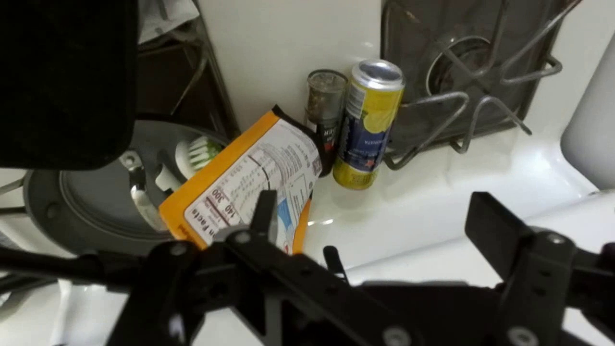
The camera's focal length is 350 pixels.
At which pixel can you see a jar, and how far away, in centimeters? -> (326, 103), 36.2 centimeters
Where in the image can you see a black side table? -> This photo doesn't show any black side table.
